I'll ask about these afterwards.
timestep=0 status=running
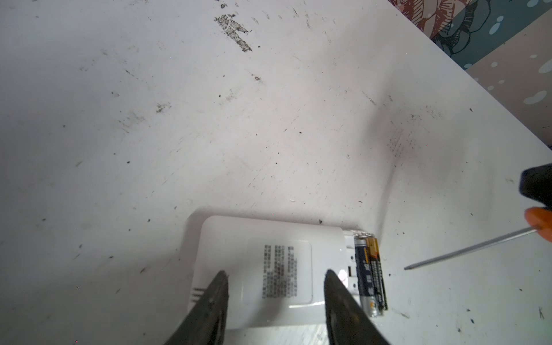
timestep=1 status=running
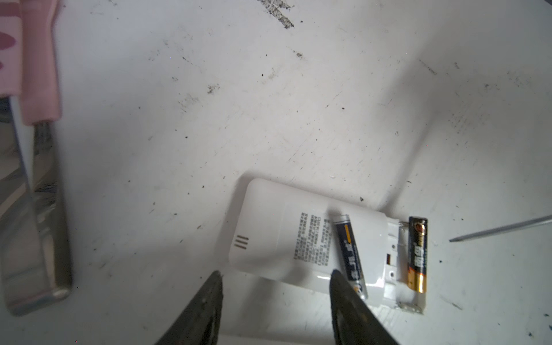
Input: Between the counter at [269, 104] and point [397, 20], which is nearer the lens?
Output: counter at [269, 104]
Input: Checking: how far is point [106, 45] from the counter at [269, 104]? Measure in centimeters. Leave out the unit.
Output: 14.1
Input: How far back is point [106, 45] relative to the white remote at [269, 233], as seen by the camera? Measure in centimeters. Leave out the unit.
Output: 4.0
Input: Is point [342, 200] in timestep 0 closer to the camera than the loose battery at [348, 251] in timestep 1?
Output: No
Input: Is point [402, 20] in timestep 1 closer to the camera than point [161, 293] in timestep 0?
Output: No
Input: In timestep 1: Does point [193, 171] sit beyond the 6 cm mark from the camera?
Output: Yes
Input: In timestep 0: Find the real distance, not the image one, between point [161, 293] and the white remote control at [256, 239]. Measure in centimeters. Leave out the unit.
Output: 5.8
